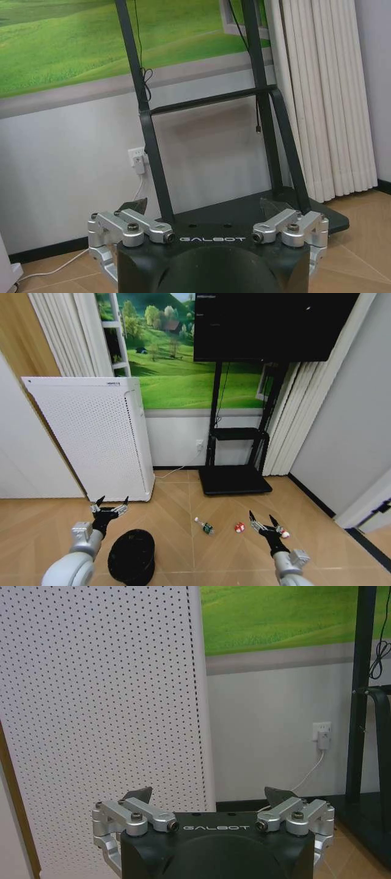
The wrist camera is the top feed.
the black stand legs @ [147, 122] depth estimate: 34.4in
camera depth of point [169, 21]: 42.1in
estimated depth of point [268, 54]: 44.5in
